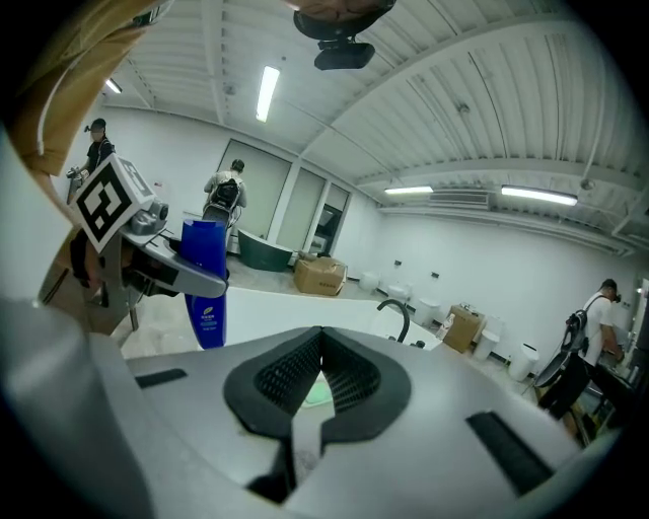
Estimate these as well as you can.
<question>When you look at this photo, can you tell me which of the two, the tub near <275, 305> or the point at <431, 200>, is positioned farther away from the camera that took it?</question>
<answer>The point at <431, 200> is deeper.</answer>
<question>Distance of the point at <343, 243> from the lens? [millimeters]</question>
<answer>The camera is 4397 mm from the point at <343, 243>.</answer>
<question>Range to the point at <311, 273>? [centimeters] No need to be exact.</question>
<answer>The depth is 259 cm.</answer>
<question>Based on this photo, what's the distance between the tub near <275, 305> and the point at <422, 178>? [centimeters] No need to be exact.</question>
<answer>About 346 cm.</answer>
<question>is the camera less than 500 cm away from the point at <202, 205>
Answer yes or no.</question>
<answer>yes</answer>
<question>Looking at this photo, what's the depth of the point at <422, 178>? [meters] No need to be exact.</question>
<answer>2.64 m.</answer>
